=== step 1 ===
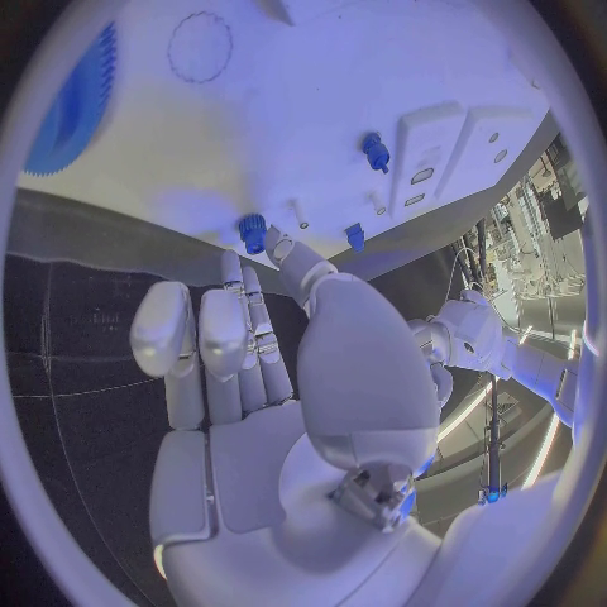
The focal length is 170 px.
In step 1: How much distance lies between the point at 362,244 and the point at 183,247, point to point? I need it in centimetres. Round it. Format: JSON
{"value_cm": 19}
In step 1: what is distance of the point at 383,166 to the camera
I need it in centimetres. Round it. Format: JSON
{"value_cm": 9}
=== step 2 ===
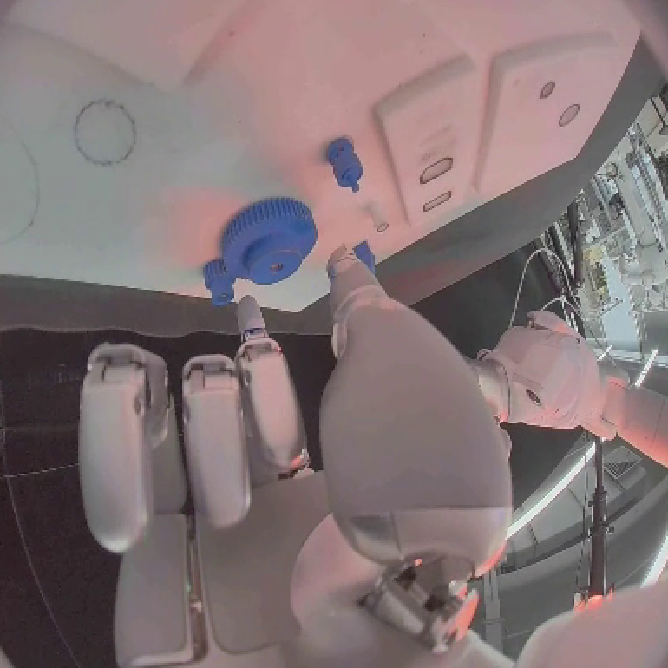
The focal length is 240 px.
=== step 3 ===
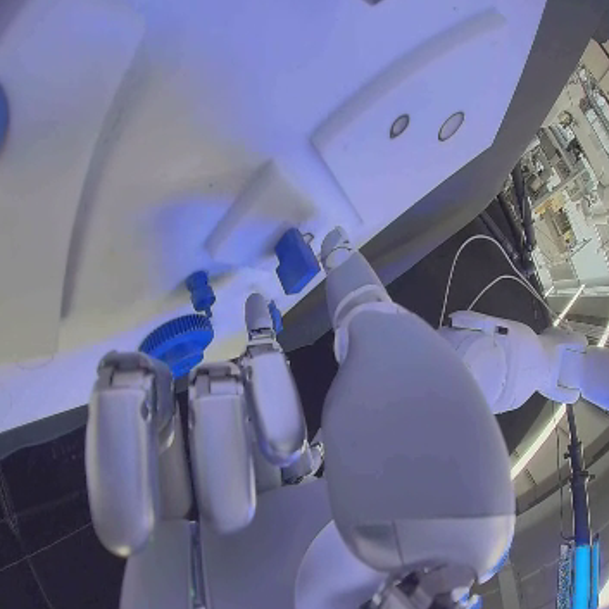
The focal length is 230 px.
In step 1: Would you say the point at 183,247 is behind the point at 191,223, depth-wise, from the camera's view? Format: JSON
{"value": true}
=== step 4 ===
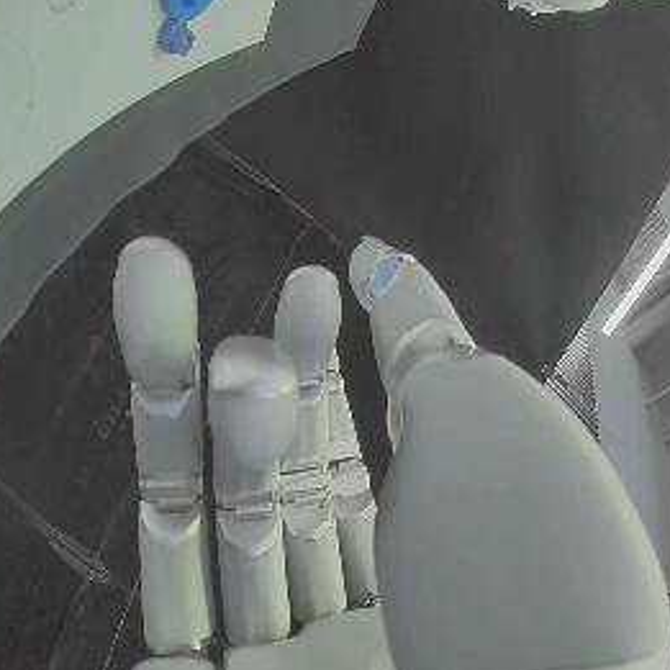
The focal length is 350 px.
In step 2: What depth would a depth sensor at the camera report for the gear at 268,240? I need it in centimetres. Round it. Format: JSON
{"value_cm": 12}
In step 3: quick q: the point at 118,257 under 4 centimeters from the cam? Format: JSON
{"value": false}
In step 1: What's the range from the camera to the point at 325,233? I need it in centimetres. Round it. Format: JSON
{"value_cm": 19}
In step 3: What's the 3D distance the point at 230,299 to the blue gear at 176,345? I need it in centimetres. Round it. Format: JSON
{"value_cm": 5}
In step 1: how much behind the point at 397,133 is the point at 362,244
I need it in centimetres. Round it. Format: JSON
{"value_cm": 11}
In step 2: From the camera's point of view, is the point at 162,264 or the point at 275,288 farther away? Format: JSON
{"value": "point at 275,288"}
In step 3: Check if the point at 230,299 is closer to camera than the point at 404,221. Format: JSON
{"value": true}
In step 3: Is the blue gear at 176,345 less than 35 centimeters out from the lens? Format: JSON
{"value": true}
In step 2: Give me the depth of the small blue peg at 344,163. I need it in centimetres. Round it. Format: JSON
{"value_cm": 10}
